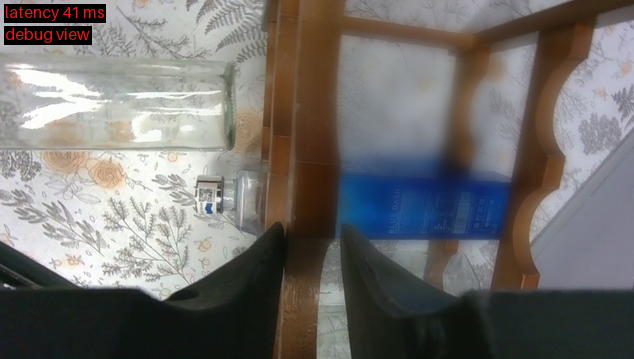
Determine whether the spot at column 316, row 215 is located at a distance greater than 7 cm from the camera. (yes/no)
Yes
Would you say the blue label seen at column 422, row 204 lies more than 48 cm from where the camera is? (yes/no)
No
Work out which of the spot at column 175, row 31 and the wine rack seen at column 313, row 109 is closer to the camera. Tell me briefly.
The wine rack seen at column 313, row 109 is closer.
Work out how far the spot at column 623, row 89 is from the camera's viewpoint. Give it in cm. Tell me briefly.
The camera is 44.4 cm from the spot at column 623, row 89.
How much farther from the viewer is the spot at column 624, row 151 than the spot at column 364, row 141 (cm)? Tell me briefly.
My estimate is 7.6 cm.
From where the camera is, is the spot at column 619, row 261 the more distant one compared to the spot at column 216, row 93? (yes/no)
Yes
